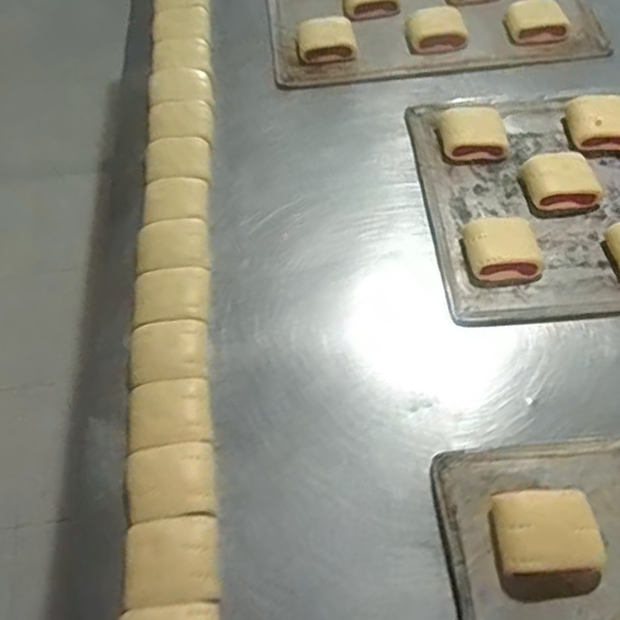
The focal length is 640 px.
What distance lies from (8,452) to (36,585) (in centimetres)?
28.8

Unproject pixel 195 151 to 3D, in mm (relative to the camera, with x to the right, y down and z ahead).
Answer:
(-137, -189, 769)

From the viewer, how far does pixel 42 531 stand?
130.9cm

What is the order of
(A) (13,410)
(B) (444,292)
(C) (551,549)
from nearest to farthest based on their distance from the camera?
(C) (551,549) → (B) (444,292) → (A) (13,410)

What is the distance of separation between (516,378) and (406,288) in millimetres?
142

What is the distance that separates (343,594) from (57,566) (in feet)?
3.17

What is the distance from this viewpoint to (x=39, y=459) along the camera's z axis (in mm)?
1387

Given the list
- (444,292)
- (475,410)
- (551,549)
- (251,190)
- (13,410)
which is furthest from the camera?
(13,410)

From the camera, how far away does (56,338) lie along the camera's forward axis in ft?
4.92

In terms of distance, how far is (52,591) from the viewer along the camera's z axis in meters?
1.26

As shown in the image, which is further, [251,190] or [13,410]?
[13,410]

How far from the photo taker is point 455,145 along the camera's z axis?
755 mm

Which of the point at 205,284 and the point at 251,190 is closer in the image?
the point at 205,284

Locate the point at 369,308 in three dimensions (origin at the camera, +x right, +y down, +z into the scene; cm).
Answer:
(6.1, -0.1, 65.9)

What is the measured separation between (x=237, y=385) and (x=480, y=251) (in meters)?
0.29

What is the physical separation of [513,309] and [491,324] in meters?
0.03

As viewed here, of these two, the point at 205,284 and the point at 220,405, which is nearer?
the point at 220,405

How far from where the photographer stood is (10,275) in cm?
162.6

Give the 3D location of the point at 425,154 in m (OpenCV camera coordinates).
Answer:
(0.141, -0.189, 0.784)

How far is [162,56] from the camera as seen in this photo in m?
0.87

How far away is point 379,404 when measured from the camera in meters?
0.61

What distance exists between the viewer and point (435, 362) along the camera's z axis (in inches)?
24.65

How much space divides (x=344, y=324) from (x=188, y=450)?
198 mm
